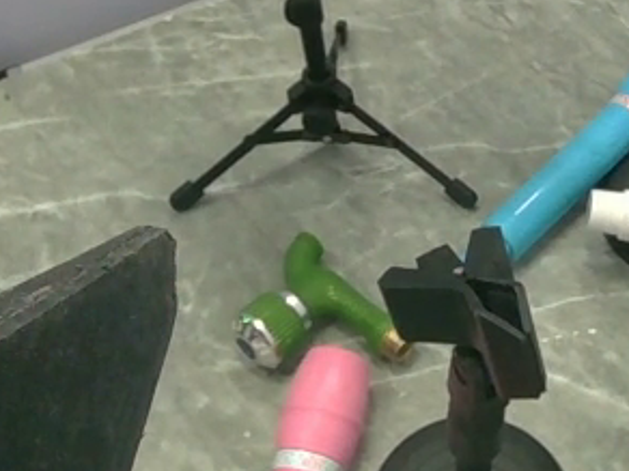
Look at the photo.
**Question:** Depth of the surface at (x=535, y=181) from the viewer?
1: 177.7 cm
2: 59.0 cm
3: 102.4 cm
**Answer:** 2

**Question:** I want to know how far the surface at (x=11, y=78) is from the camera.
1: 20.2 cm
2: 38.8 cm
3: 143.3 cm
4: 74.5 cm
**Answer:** 4

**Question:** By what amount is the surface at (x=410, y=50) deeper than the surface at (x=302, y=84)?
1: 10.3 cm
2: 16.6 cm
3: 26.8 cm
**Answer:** 1

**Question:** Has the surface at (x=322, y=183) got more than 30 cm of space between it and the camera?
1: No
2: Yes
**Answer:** 2

